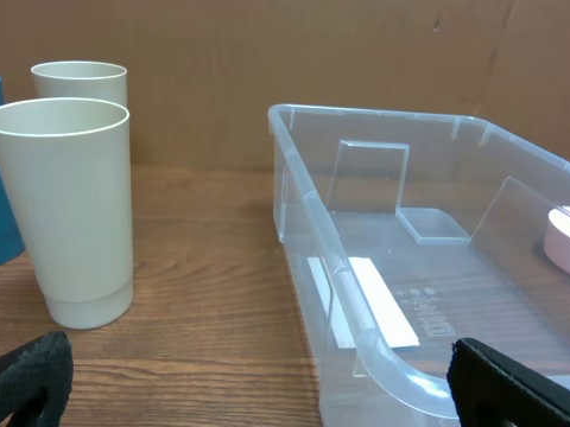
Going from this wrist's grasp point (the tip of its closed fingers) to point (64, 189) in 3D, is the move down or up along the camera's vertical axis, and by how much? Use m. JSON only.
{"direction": "up", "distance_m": 0.049}

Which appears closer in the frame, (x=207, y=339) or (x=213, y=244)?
(x=207, y=339)

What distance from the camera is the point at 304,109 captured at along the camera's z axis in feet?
1.458

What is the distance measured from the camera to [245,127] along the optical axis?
583mm

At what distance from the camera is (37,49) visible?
0.496 meters

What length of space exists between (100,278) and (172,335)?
7.4cm

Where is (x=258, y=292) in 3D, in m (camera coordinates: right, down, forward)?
(-0.026, 0.075, 0.366)

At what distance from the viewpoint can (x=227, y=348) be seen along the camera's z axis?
11.97 inches

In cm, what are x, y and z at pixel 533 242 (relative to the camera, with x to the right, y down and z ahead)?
(26.6, 3.1, 42.5)

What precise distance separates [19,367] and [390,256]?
405 mm

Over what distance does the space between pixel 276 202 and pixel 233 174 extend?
166 mm

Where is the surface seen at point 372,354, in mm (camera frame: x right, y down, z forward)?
(36, 58, 160)

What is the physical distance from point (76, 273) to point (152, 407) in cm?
10.8

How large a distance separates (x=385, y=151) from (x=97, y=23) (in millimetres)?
407

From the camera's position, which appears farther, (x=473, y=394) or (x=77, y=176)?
(x=77, y=176)

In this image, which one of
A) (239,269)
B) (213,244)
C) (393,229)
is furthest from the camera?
(393,229)

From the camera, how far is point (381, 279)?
40.2cm

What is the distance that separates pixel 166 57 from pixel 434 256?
43.0cm

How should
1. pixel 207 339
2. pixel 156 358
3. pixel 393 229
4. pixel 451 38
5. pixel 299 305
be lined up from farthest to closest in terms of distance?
pixel 451 38
pixel 393 229
pixel 299 305
pixel 207 339
pixel 156 358

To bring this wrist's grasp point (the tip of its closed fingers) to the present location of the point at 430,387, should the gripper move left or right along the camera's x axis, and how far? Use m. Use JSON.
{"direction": "right", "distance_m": 0.060}

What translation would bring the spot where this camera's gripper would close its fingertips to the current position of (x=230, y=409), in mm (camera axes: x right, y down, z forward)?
(-31, 100, 164)

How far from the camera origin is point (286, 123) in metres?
0.441

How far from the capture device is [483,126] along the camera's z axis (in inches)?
19.08

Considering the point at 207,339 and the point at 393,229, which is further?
the point at 393,229

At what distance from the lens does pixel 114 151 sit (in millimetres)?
247

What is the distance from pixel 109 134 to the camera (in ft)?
0.780

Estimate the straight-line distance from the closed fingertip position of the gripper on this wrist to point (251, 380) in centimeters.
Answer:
20.8
